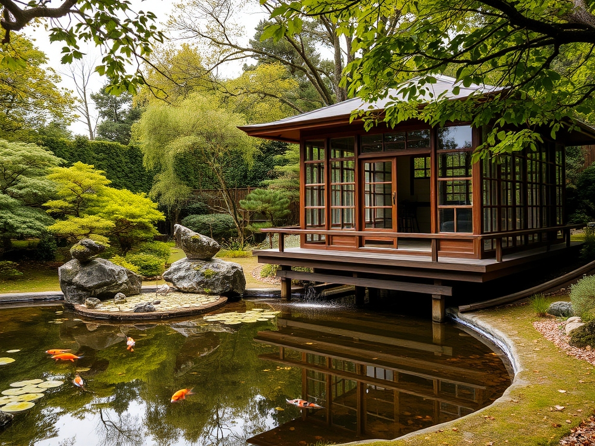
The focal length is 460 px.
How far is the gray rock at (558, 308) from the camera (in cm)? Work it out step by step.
Opposite edges: (546, 309), (573, 311)
Actual size ≈ 36.7 cm
Size in the image = sqrt((573 - 546)^2 + (311 - 309)^2) = 27 px
Depth = focal length * actual size / size in the image = 460 * 36.7 / 27 = 625.3 cm
